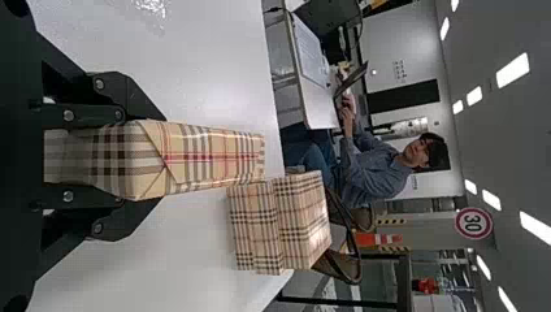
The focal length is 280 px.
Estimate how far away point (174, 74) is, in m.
0.292
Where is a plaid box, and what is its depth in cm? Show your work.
Pixel: (304, 230)
Endpoints: (297, 175), (309, 267)
Apparent size = √((309 − 297)² + (267 − 175)²) = 93 px
Actual size ≈ 10.0 cm
Distance = focal length × actual size / apparent size = 280 × 10.0 / 93 = 30.1 cm
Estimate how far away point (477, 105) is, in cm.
623.0
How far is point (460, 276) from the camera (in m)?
9.148
